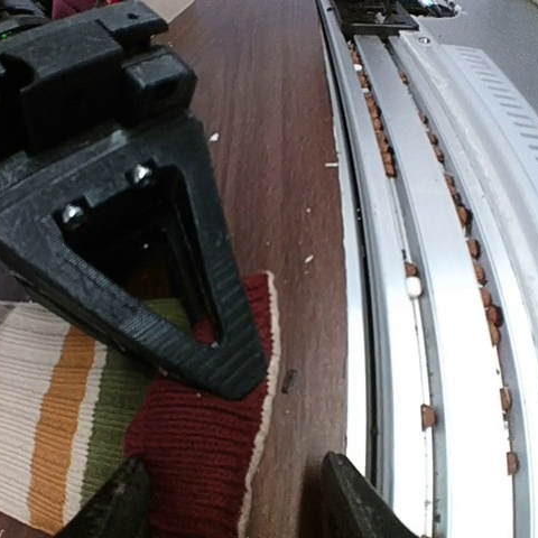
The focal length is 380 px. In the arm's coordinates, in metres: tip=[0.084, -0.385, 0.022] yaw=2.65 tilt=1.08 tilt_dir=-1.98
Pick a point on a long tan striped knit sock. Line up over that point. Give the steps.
Long tan striped knit sock: at (9, 415)
Spot straight below the gripper: (235, 472)
Offset right in the picture ≈ -0.088 m
Offset up in the picture ≈ 0.016 m
Picture right, in the arm's axes = (cos(yaw), sin(yaw)) = (cos(2.65), sin(2.65)) = (-0.882, 0.472)
Picture up, in the arm's axes = (-sin(yaw), cos(yaw)) = (-0.472, -0.882)
Move = offset right × picture right + offset up × picture up = -0.088 × (-0.882, 0.472) + 0.016 × (-0.472, -0.882) = (0.070, -0.056) m
New position = tip + move = (0.084, -0.385) + (0.070, -0.056) = (0.154, -0.441) m
Distance to move = √(0.070² + (-0.056)²) = 0.090 m
Lined up before the move (within 0.02 m)? 0.090 ≥ 0.02, so no
